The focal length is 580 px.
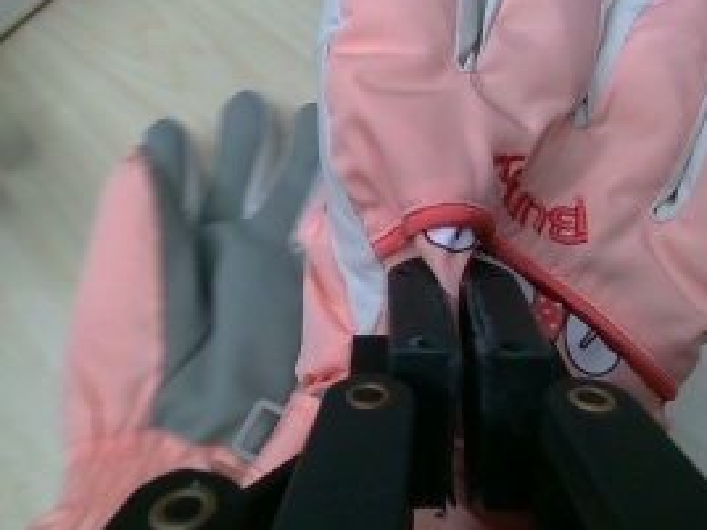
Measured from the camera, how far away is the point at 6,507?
9.29 inches

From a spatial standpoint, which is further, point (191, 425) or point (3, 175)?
point (3, 175)

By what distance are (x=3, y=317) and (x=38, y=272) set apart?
0.025 m

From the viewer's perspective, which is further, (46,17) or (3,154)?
(46,17)

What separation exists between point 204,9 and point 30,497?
25.6cm

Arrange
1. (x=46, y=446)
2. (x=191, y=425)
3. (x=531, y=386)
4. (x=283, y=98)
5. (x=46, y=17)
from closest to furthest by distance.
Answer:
(x=531, y=386), (x=191, y=425), (x=46, y=446), (x=283, y=98), (x=46, y=17)

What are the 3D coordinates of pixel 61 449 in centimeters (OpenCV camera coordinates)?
(-11.8, 7.5, 24.0)

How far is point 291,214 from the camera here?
0.800ft

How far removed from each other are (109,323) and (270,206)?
0.078 metres

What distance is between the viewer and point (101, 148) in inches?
11.89

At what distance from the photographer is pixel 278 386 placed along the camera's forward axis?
0.215m

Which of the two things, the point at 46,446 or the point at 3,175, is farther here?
the point at 3,175

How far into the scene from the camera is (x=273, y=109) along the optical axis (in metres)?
0.280

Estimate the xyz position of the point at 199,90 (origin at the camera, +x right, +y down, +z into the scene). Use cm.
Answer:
(-7.9, -9.0, 29.9)

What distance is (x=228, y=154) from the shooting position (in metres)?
0.266

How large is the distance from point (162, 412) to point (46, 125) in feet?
0.637

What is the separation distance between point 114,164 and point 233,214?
0.084m

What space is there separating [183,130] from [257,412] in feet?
0.494

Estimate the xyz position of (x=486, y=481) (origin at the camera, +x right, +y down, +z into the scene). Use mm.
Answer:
(17, 28, 74)

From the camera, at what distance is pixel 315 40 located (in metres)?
0.291

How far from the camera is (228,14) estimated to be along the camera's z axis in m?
0.317

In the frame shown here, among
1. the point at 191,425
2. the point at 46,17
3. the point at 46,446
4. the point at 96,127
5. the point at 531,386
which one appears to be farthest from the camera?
the point at 46,17

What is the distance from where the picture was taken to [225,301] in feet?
0.755
